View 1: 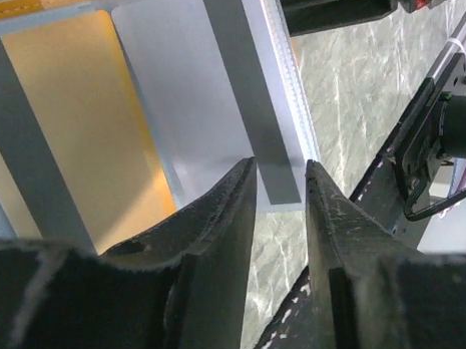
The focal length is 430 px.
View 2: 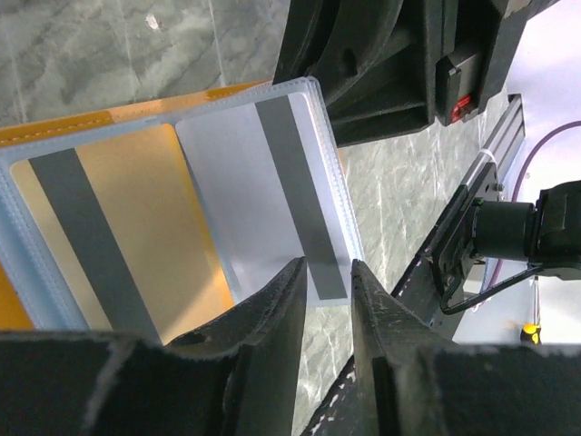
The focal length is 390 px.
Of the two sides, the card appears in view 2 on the left.
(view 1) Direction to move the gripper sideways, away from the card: right.
